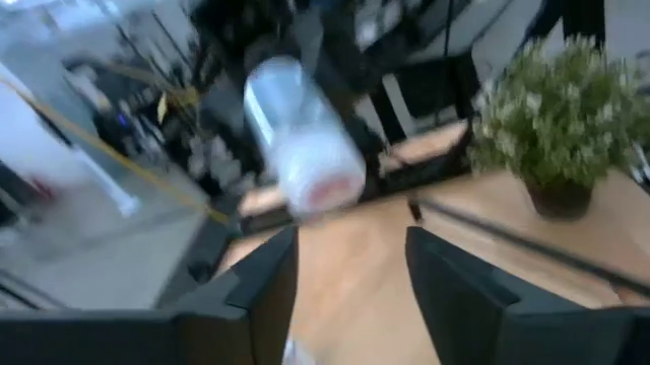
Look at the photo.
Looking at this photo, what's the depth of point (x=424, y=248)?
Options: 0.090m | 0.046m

0.090m

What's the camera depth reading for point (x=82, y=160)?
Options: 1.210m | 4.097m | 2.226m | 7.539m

4.097m

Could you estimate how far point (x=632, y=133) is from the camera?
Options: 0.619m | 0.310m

0.310m

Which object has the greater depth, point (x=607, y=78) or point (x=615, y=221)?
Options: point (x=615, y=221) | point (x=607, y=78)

point (x=615, y=221)

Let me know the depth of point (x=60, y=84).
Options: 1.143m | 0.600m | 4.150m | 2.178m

4.150m

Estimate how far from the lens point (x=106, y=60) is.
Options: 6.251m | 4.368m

4.368m

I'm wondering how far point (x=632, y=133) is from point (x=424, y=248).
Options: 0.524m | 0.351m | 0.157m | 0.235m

0.351m

